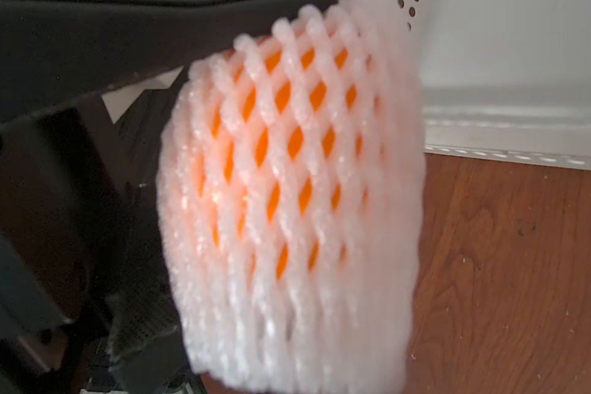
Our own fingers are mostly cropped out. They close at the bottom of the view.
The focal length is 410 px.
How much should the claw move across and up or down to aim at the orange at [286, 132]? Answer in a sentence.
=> For the TCP to aim directly at the orange at [286, 132], the required in-plane correction is 6 millimeters left and 55 millimeters up.
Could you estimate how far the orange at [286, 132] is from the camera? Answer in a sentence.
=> Along the camera's viewing axis, the orange at [286, 132] is 76 millimeters out.
